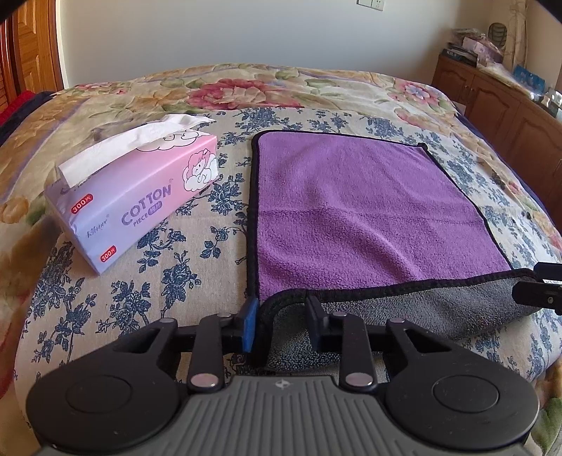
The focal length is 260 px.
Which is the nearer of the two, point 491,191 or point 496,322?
point 496,322

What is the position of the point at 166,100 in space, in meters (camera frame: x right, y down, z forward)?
(-0.278, -0.340, 0.509)

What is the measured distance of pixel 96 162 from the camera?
5.30 inches

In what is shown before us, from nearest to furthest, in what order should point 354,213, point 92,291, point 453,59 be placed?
1. point 92,291
2. point 354,213
3. point 453,59

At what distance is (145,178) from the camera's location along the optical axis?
176 mm

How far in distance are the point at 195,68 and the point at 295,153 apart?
651 millimetres

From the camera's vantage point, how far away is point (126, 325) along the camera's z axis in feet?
0.496

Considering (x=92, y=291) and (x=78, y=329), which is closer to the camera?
(x=78, y=329)

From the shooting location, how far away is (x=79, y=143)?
0.359m

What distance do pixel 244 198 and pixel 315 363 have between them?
171 mm

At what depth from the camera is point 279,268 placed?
0.626 feet

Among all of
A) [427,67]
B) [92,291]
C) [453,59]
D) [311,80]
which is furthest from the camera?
[427,67]

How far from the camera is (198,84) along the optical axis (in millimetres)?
583

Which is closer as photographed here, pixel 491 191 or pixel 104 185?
pixel 104 185

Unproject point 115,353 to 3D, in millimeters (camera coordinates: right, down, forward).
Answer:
(-51, 34, 63)

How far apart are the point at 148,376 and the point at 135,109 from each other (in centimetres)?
62.0

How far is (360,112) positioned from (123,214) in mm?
546

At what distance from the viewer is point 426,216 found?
0.254 meters

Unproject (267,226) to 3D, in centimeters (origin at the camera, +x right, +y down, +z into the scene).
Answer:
(-1.4, -1.4, 22.2)

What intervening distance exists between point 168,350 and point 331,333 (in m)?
0.061

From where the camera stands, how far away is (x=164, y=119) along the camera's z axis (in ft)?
0.647

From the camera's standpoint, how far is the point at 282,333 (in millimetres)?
138

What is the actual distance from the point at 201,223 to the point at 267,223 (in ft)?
0.191
